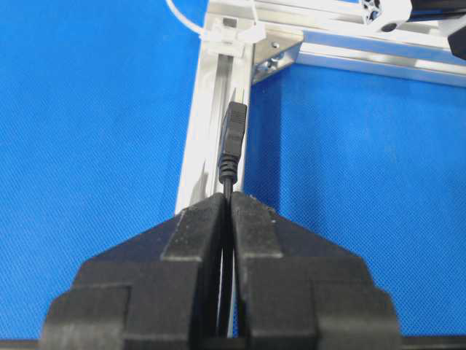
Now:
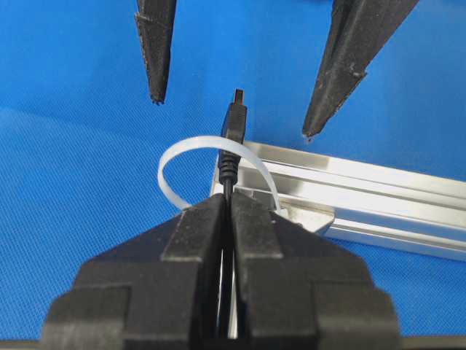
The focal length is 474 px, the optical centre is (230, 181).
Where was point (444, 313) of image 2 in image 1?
[389, 112]
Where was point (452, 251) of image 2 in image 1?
[396, 67]
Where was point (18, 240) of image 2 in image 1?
[60, 68]
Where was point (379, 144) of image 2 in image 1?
out of view
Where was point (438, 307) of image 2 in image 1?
[384, 108]
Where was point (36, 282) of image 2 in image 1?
[77, 95]
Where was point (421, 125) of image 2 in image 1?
out of view
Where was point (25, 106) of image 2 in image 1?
out of view
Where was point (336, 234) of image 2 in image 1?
[305, 58]
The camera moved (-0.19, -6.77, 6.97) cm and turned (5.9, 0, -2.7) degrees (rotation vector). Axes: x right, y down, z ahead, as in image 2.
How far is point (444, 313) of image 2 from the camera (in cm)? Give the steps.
Match in image 1: (389, 112)
Lens distortion: small
Corrected for the turn = (389, 112) rotated by (-5.9, 0, 2.7) degrees = (390, 169)
Disparity in y = 169 - 313 = -144 px
Pixels from centre = 169 - 181 = -12 px
Depth = (focal length × move down - pixels from centre × move ahead) / disparity = (474 × (-6.77) - (-12) × 6.97) / (-144) = (-3208.98 - (-83.64)) / (-144) = -3125.34 / (-144) = 21.7 cm
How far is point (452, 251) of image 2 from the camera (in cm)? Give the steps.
Match in image 1: (396, 67)
Lens distortion: small
Corrected for the turn = (396, 67) rotated by (-5.9, 0, 2.7) degrees = (397, 125)
Disparity in y = 125 - 251 = -126 px
Pixels from centre = 125 - 181 = -56 px
Depth = (focal length × move down - pixels from centre × move ahead) / disparity = (474 × (-6.77) - (-56) × 6.97) / (-126) = (-3208.98 - (-390.32)) / (-126) = -2818.66 / (-126) = 22.4 cm
